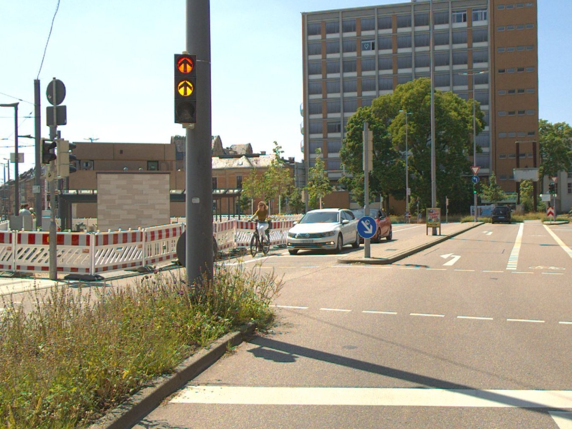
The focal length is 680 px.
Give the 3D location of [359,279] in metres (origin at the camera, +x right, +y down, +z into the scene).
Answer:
(1.59, 1.34, 14.71)

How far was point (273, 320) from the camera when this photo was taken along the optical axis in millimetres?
9151

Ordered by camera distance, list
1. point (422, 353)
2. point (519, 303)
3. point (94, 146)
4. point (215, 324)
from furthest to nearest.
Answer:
1. point (94, 146)
2. point (519, 303)
3. point (215, 324)
4. point (422, 353)

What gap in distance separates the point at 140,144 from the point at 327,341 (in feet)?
190

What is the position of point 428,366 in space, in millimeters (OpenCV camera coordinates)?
(1405, 1433, 6690)

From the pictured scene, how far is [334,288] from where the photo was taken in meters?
13.0

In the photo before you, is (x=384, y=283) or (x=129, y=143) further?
(x=129, y=143)

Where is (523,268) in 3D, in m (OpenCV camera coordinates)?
(6.01, 1.30, 16.97)

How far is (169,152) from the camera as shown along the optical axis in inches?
2532

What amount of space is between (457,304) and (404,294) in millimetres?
1378

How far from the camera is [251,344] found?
769 cm

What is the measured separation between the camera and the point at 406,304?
10.9 m

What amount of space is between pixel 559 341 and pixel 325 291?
5455 mm

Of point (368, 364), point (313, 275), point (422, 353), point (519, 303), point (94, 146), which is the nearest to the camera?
point (368, 364)

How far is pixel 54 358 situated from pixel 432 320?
236 inches

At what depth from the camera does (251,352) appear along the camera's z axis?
7.23 metres

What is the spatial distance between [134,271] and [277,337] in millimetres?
10971

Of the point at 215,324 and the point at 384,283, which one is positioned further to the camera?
the point at 384,283

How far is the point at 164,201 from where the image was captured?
26747 mm

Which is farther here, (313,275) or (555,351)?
(313,275)

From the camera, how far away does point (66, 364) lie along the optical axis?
484 centimetres

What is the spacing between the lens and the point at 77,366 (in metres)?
4.79

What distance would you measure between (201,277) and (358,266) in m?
9.55
